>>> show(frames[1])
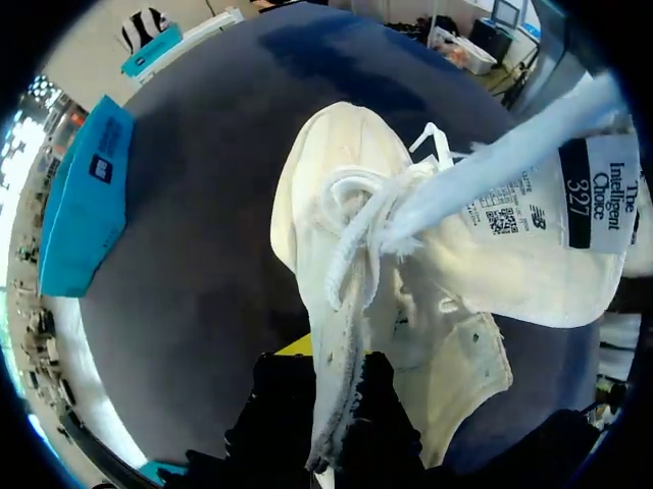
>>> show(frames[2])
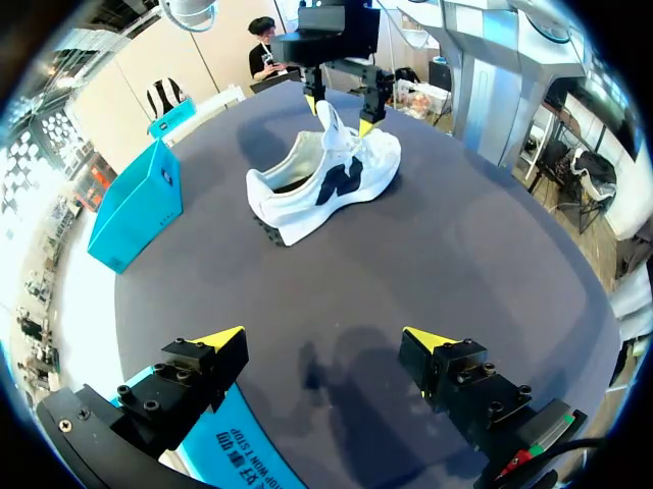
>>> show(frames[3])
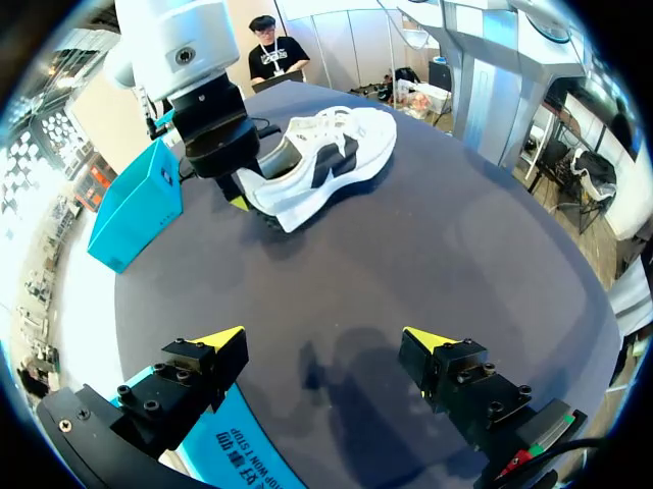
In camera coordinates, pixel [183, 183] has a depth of 21.1 inches.
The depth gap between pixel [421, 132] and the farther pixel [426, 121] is 51.2 inches.
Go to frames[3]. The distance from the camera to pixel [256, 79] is 54.8 inches.
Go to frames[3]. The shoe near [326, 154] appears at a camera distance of 10.9 inches.
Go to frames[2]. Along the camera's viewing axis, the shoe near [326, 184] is 11.6 inches out.
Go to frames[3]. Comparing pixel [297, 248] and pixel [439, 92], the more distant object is pixel [439, 92].
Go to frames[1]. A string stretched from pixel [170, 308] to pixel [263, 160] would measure 8.2 inches.
